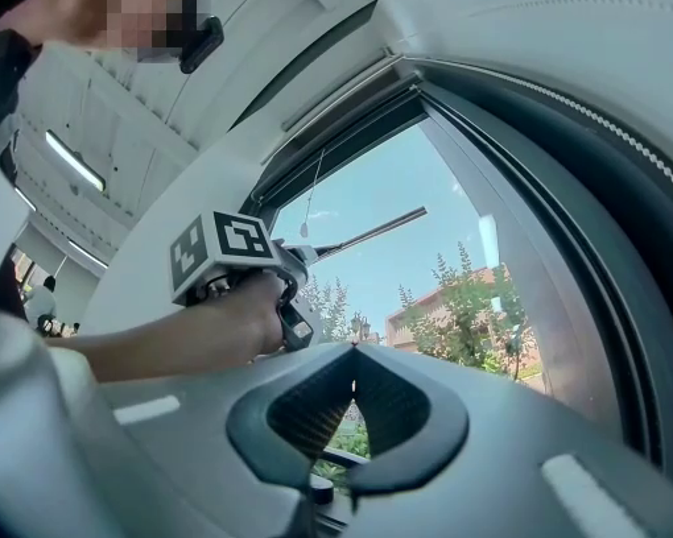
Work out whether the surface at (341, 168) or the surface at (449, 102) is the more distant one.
The surface at (341, 168), by depth.

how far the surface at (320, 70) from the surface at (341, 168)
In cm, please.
Somewhere around 77.5 centimetres.

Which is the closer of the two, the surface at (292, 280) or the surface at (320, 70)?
It looks like the surface at (292, 280) is nearer.

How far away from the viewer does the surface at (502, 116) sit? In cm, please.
The depth is 15.5 centimetres.

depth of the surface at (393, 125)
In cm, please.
Approximately 45.7 centimetres.

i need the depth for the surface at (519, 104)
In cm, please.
It's about 11.5 centimetres away.

